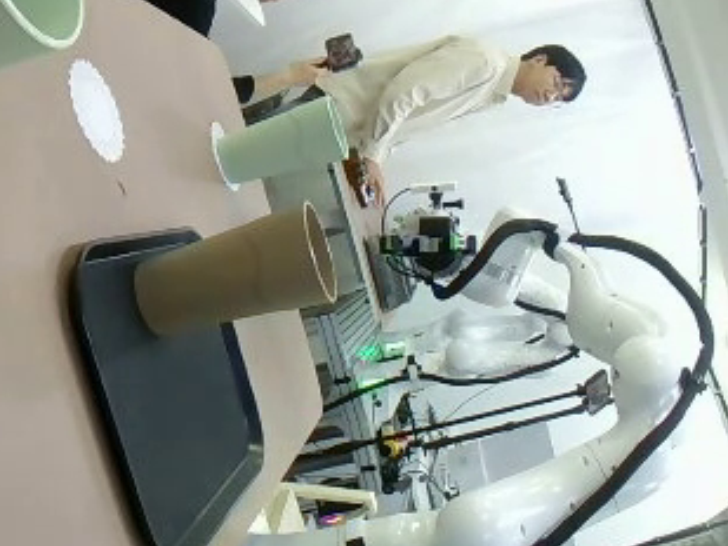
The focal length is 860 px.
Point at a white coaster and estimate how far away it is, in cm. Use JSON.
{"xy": [97, 107], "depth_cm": 73.0}
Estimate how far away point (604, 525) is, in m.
3.509
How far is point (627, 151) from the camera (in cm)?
319.3
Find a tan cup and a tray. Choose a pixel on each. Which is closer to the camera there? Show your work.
Tan cup: pixel (269, 264), depth: about 66.8 cm
Tray: pixel (175, 398), depth: about 74.3 cm
Compare the depths: 66.8 < 74.3
Answer: tan cup
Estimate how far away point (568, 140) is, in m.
3.181
